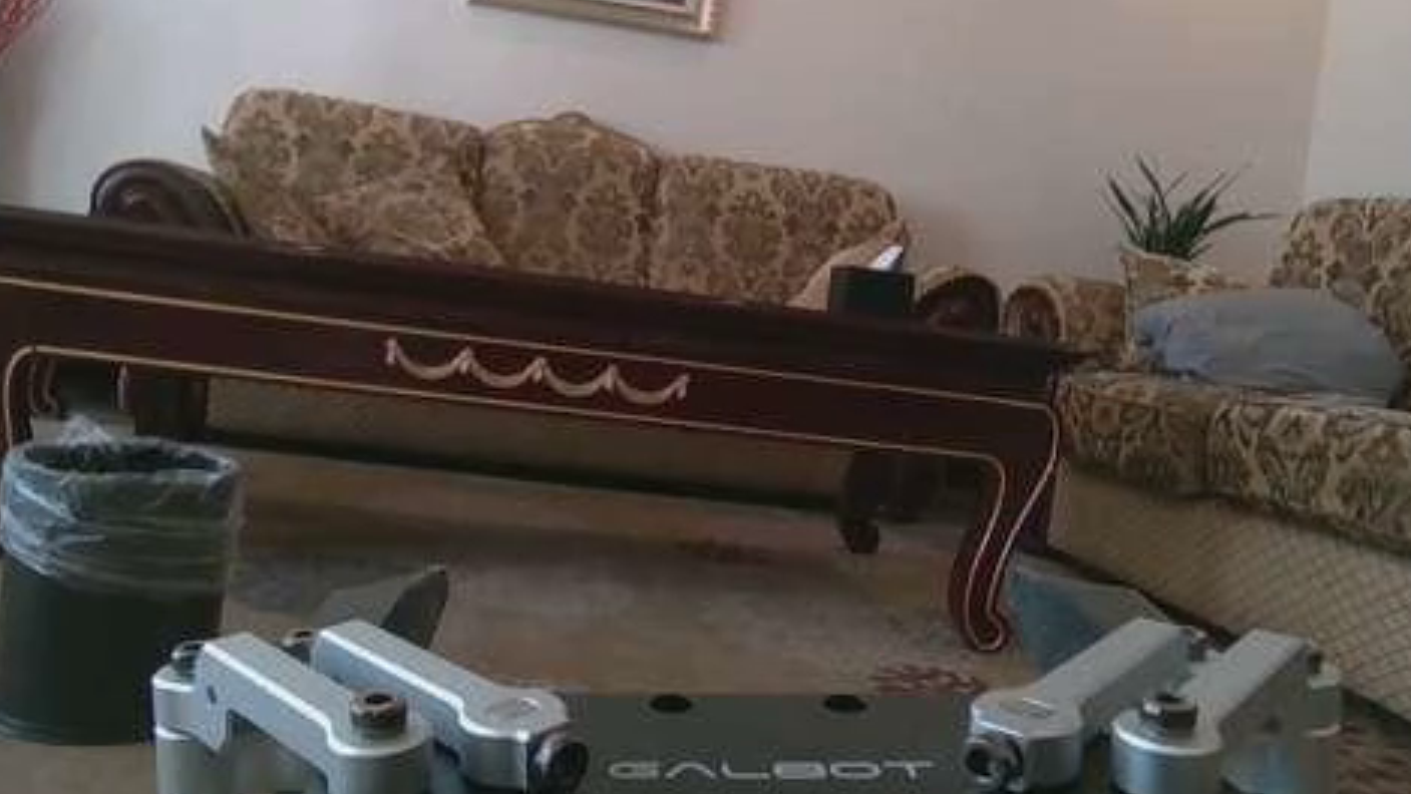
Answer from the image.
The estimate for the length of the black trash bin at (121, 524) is 32.9 centimetres.
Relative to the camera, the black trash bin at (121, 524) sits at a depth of 112.5 centimetres.
